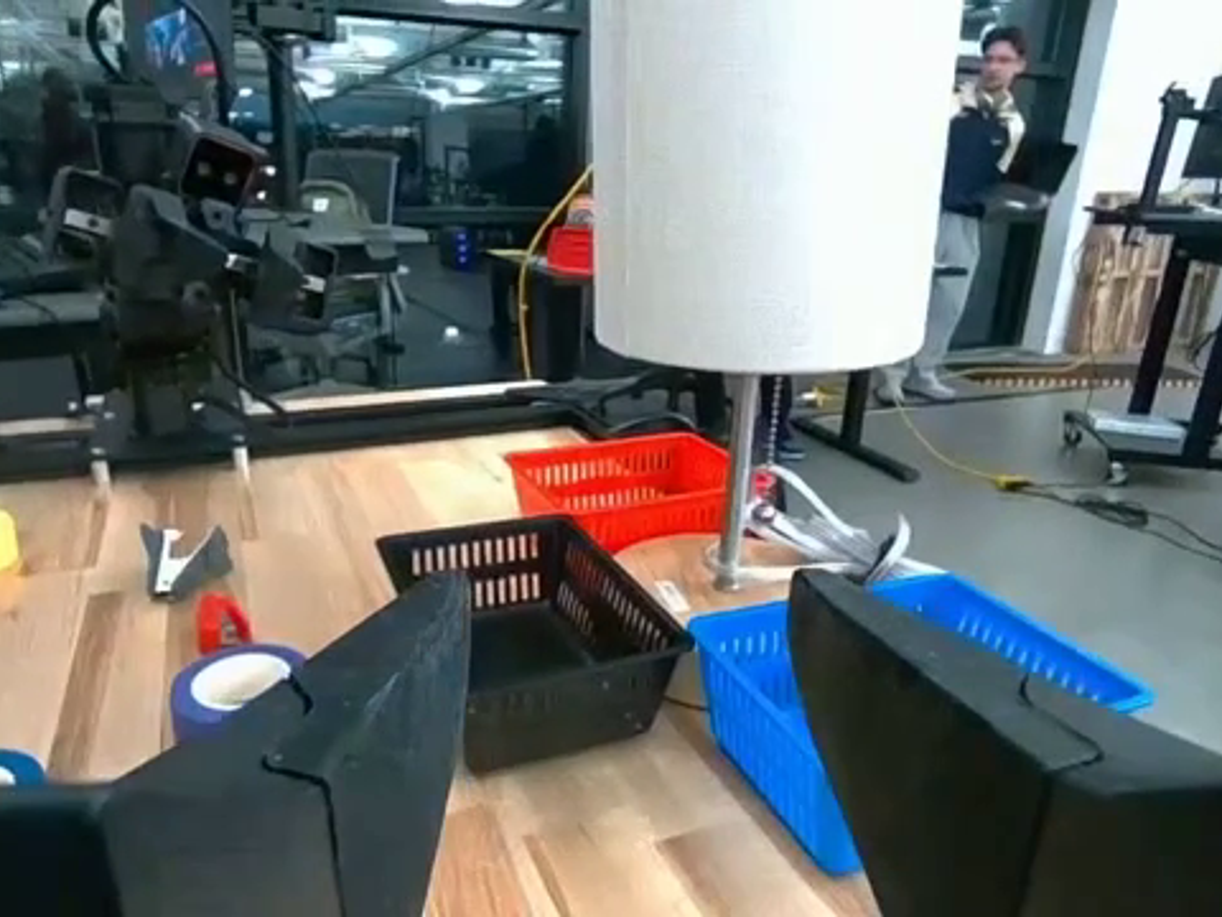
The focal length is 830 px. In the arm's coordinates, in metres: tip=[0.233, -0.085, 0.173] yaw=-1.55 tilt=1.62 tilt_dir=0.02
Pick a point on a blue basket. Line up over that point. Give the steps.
Blue basket: at (759, 724)
Where the gripper would land: below the picture
Offset right in the picture ~ 0.067 m
Offset up in the picture ~ 0.169 m
Picture right, in the arm's axes = (cos(yaw), sin(yaw)) = (cos(-1.55), sin(-1.55)) = (0.021, -1.000)
Picture up, in the arm's axes = (-sin(yaw), cos(yaw)) = (1.000, 0.021)
Move = offset right * picture right + offset up * picture up = 0.067 * (0.021, -1.000) + 0.169 * (1.000, 0.021) = (0.170, -0.063) m
Target = tip + move = (0.233, -0.085) + (0.170, -0.063) = (0.403, -0.148) m
Distance to move = sqrt(0.170**2 + (-0.063)**2) = 0.181 m
Lined up to begin with (within 0.02 m)? 0.181 >= 0.02, so no
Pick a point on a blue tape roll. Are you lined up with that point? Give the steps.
Blue tape roll: at (232, 673)
Where the gripper would land: below the picture
Offset right in the picture ~ -0.161 m
Offset up in the picture ~ 0.235 m
Picture right, in the arm's axes = (cos(yaw), sin(yaw)) = (cos(-1.55), sin(-1.55)) = (0.021, -1.000)
Picture up, in the arm's axes = (-sin(yaw), cos(yaw)) = (1.000, 0.021)
Move = offset right * picture right + offset up * picture up = -0.161 * (0.021, -1.000) + 0.235 * (1.000, 0.021) = (0.232, 0.166) m
Target = tip + move = (0.233, -0.085) + (0.232, 0.166) = (0.465, 0.081) m
Distance to move = sqrt(0.232**2 + 0.166**2) = 0.285 m
Lined up (within 0.02 m)? 0.285 >= 0.02, so no
